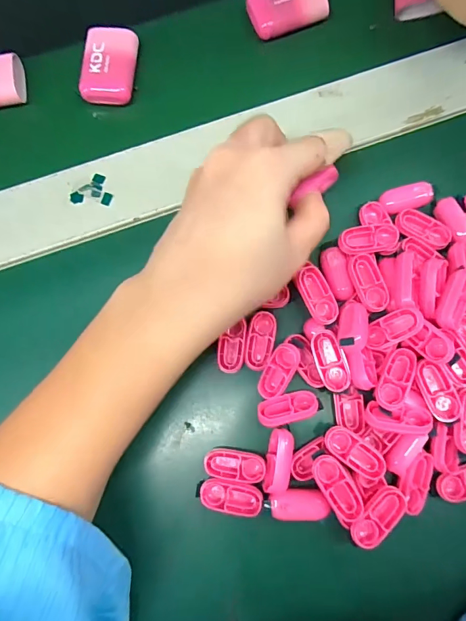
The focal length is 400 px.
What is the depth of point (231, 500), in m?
0.217
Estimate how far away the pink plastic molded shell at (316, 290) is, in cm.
23.2
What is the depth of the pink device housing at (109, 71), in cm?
27.3
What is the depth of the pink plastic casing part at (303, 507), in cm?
21.7
